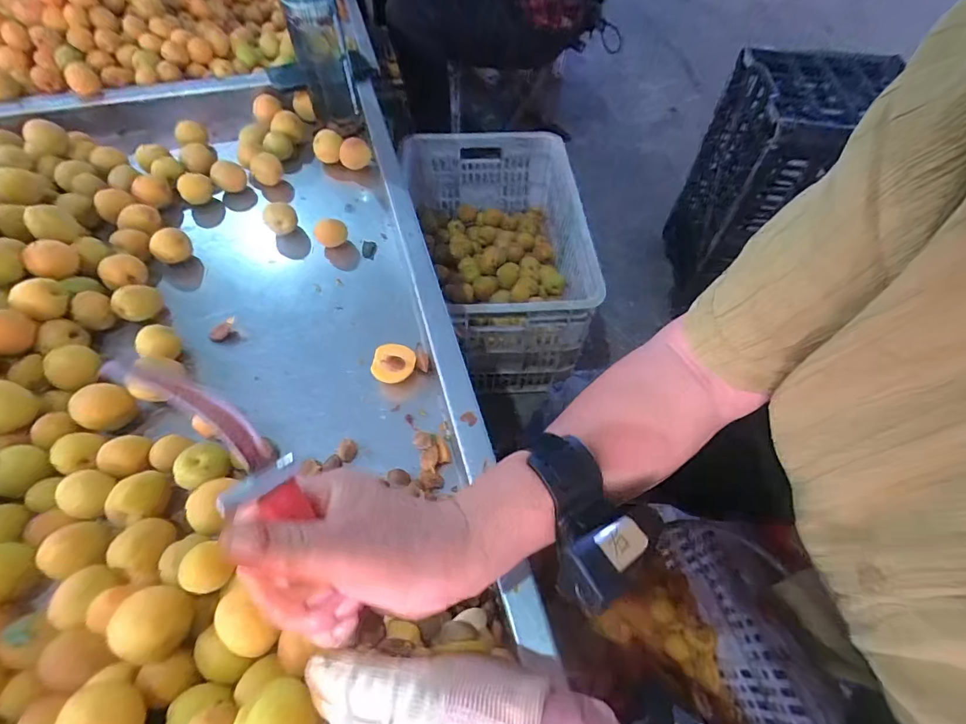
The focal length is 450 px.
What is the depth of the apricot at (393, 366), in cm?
47.9
